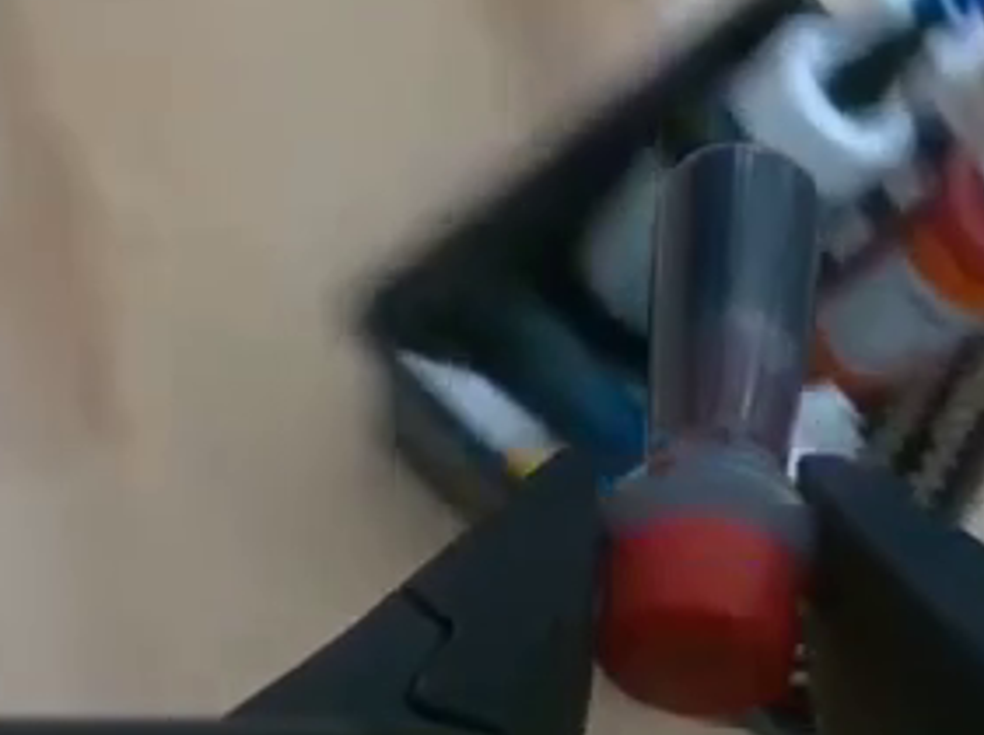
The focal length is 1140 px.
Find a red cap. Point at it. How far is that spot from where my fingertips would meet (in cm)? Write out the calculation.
Where the fingertips would meet: at (721, 495), depth: about 10.9 cm
Red cap: at (702, 575), depth: about 9.1 cm
Ahead = object depth - fingertip depth = 9.1 - 10.9 = -1.8 cm
Right of the fingertips: about -0.3 cm
Down from the fingertips: about 0.3 cm
Total distance = sqrt(ahead^2 + right^2 + down^2) = sqrt((-1.8)^2 + (-0.3)^2 + 0.3^2) = 1.8 cm
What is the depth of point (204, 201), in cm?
24.9
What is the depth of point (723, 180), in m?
0.124
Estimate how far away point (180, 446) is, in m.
0.223
